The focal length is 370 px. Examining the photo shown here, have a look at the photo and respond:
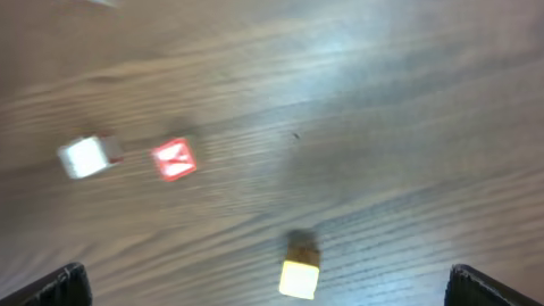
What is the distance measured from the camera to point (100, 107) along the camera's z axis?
352 millimetres

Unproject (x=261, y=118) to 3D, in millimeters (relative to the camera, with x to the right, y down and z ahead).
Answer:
(-9, -30, 328)

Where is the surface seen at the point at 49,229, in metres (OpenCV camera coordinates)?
(-0.232, 0.079, 0.378)

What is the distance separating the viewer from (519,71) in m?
0.290

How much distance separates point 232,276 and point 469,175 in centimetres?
23.0

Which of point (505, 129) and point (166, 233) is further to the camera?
point (166, 233)

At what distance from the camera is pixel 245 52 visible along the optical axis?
12.72 inches

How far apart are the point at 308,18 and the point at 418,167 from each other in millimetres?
156

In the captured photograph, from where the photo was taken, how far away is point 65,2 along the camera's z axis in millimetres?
344

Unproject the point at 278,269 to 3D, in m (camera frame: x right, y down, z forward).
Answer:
(0.006, 0.108, 0.345)

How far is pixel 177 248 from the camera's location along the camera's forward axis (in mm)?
358

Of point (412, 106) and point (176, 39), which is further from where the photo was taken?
point (176, 39)

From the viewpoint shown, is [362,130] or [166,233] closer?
[362,130]

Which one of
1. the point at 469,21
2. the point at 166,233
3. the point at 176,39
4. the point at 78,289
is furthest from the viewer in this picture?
the point at 166,233

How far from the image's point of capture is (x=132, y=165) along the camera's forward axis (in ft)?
1.162

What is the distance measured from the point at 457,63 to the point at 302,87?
0.126 metres

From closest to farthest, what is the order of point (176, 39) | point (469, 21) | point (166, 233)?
point (469, 21), point (176, 39), point (166, 233)

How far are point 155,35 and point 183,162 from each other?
121 mm

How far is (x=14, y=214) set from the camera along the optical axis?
383mm

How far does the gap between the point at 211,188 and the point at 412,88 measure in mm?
197

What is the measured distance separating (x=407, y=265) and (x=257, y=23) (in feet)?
0.815

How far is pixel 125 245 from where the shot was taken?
36.7 centimetres

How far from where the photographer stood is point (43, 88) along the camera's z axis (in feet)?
1.177
